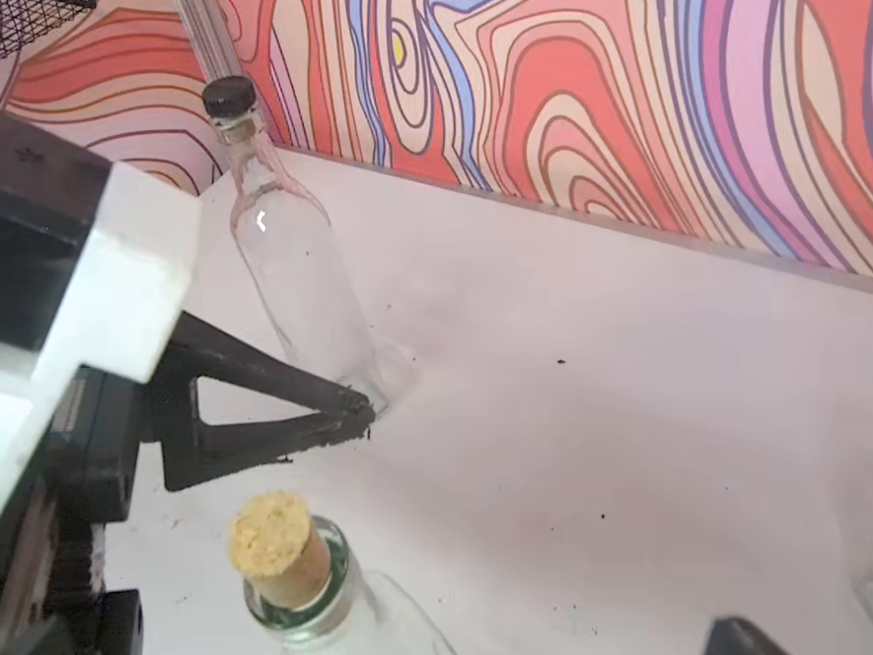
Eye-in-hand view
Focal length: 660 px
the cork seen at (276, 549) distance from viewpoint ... 170 millimeters
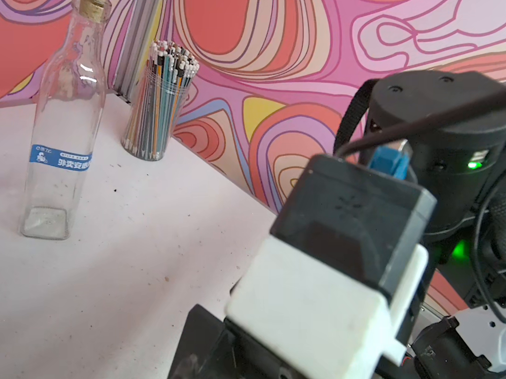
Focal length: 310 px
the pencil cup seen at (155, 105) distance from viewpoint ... 541 millimeters
